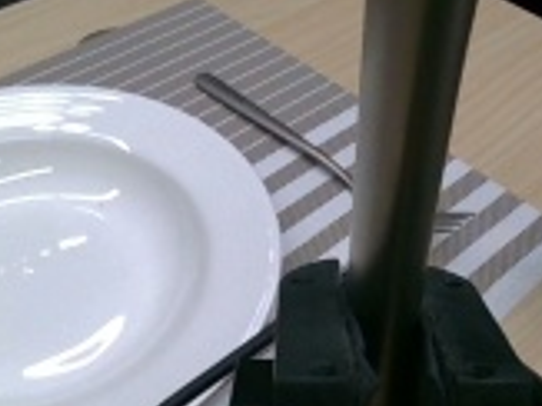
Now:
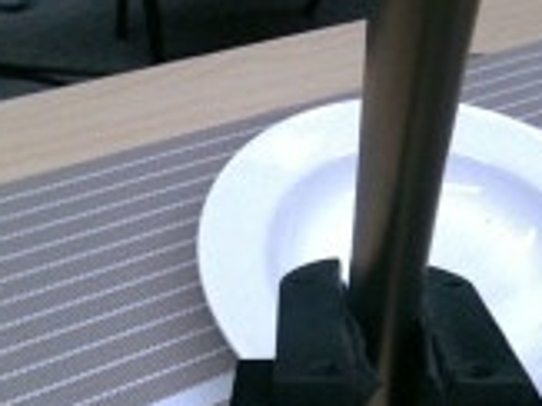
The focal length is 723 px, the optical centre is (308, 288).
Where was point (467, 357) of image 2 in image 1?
on the gripper
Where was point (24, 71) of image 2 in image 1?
out of view
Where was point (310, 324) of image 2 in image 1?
on the gripper
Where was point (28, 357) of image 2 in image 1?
out of view
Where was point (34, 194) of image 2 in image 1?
out of view
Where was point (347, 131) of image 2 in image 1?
out of view
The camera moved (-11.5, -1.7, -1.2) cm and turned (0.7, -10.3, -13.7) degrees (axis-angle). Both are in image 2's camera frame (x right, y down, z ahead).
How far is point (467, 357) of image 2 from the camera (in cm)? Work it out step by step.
Match in image 1: it moves with the camera, so can't triangulate
Estimated depth ≈ 8.2 cm
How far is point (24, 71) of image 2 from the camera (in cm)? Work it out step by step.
Match in image 1: out of view, so can't triangulate
Estimated depth ≈ 142.9 cm
